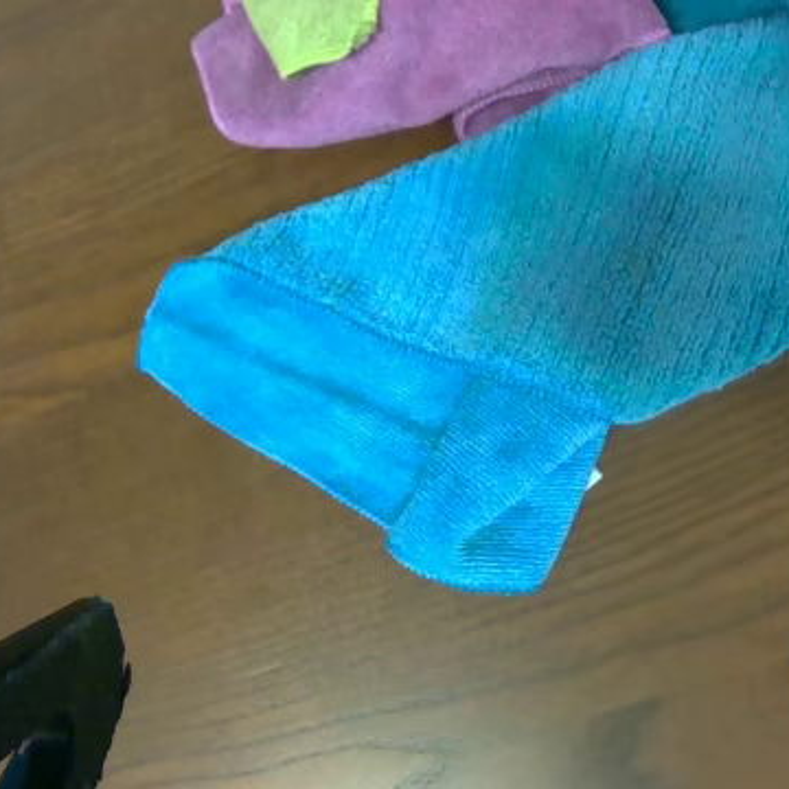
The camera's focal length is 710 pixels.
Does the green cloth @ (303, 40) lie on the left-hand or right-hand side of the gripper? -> left
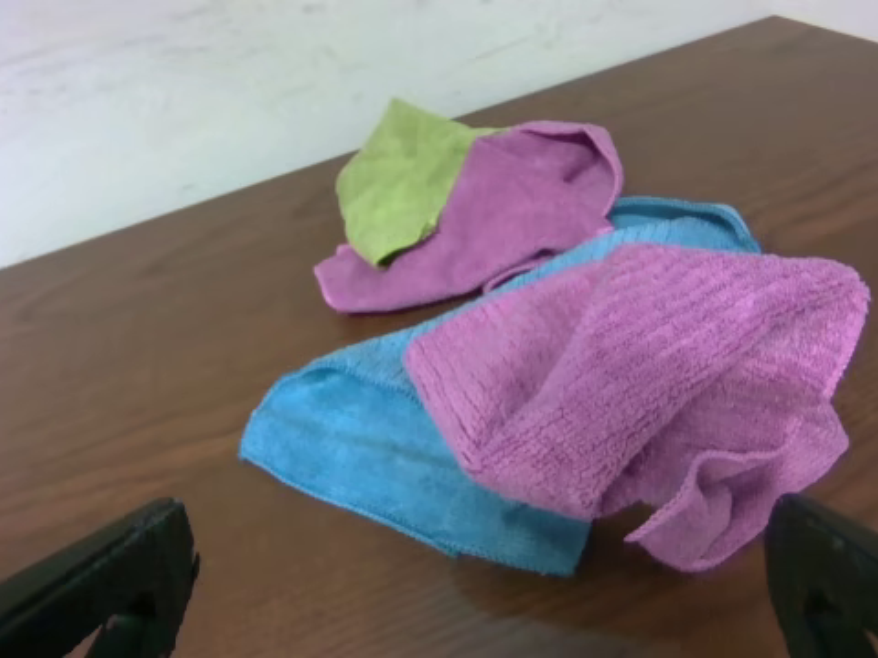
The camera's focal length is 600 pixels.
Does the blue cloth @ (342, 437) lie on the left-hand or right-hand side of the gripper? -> left
